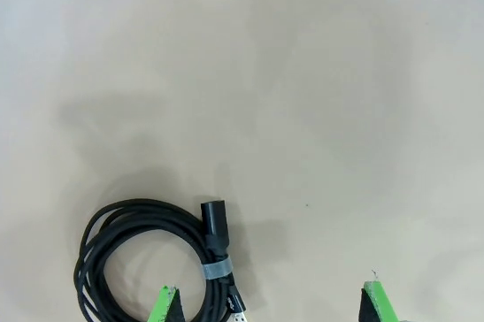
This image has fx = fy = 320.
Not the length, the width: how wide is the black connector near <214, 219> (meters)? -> It measures about 0.015 meters.
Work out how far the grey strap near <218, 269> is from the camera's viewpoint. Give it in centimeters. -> 20.6 centimeters from the camera.
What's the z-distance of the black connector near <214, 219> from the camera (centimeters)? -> I'd estimate 20.3 centimeters.
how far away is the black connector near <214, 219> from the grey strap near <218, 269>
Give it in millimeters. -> Around 33 millimeters, point to point.
